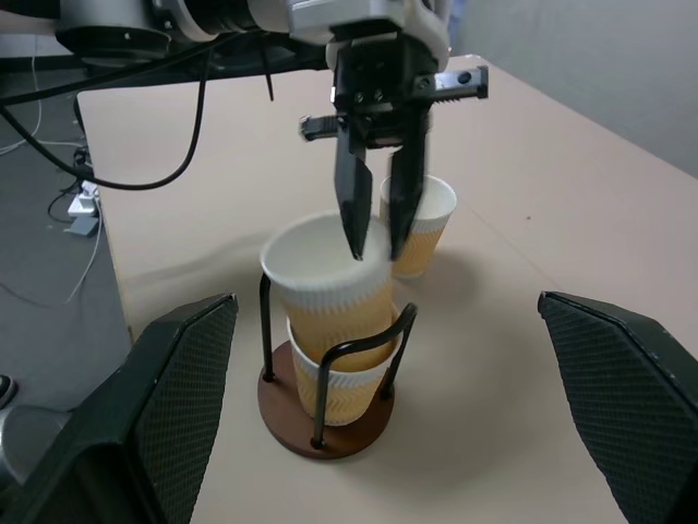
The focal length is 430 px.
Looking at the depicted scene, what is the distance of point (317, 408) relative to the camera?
25.1 centimetres

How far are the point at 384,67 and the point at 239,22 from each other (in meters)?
0.125

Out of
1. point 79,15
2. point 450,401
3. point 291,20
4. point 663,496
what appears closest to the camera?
point 663,496

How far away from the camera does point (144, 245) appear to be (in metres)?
0.429

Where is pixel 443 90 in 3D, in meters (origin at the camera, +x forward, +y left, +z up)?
(0.216, -0.050, 0.087)

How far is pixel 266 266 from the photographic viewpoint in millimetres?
224

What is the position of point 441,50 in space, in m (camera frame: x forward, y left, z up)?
(0.235, -0.054, 0.116)

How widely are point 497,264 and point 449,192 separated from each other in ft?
0.357

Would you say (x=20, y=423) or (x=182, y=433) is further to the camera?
(x=20, y=423)

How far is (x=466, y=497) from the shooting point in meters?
0.280

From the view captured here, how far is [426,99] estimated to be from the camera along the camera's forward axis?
219 millimetres

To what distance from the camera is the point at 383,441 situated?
0.303 metres

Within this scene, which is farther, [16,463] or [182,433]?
[16,463]

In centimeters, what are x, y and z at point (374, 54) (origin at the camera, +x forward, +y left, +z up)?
(21.0, -1.5, 10.2)

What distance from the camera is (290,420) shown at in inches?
11.88

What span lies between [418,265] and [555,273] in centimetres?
14.9

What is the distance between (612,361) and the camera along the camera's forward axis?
76 mm

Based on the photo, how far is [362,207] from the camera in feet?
0.733

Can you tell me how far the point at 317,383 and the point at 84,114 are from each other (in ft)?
1.879

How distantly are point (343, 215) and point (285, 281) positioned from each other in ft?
0.148

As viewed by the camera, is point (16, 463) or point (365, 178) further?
point (16, 463)

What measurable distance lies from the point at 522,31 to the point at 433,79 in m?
0.862

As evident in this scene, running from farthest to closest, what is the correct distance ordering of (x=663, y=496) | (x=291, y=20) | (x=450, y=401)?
(x=450, y=401) → (x=291, y=20) → (x=663, y=496)
